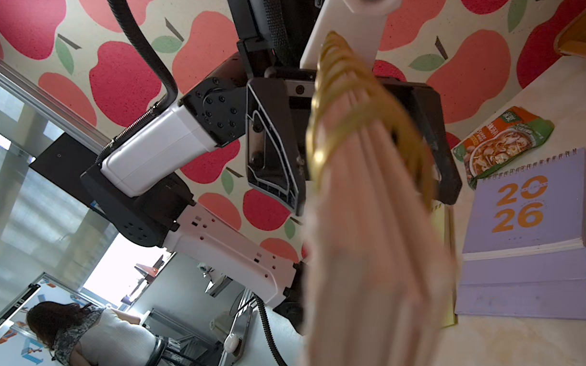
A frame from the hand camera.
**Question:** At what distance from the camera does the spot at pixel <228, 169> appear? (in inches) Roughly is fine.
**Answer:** ~33 in

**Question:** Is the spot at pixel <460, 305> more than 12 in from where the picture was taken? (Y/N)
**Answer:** Y

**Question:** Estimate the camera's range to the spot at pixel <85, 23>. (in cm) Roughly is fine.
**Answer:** ~73 cm

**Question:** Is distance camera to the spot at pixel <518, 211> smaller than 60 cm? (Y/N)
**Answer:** Y

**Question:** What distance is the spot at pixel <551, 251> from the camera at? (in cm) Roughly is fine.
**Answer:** ~34 cm

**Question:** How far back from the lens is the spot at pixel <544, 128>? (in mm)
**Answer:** ~465 mm

